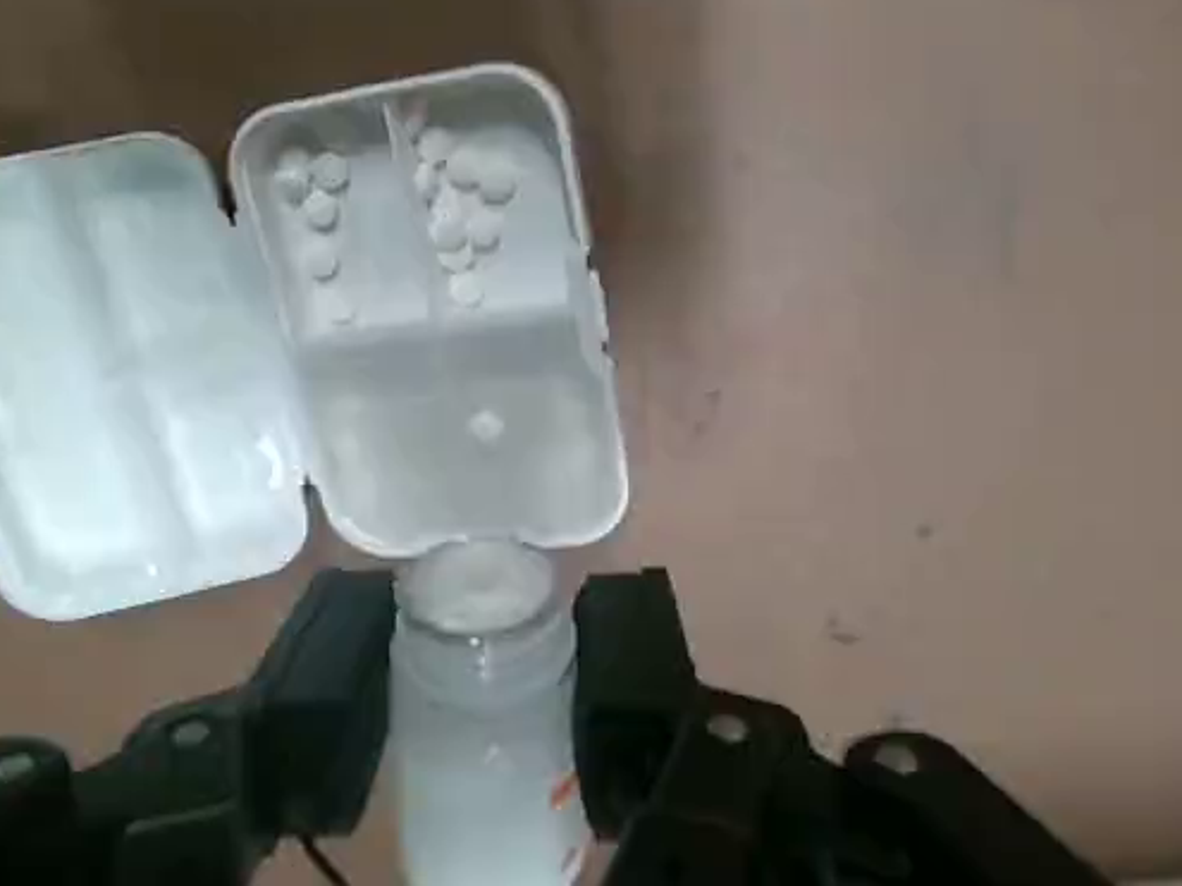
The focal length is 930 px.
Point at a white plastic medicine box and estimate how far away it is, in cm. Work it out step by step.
Position in the image: (137, 366)
Edge pixels: (183, 141), (248, 576)
Span in the image = √((248 − 183)² + (576 − 141)²) = 440 px
Real span ≈ 10.6 cm
Depth = focal length × real span / span in the image = 930 × 10.6 / 440 = 22.4 cm
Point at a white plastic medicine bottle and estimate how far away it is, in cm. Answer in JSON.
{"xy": [490, 813], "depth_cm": 12.4}
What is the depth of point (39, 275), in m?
0.204
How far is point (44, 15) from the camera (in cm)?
20.2
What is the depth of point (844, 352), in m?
0.226
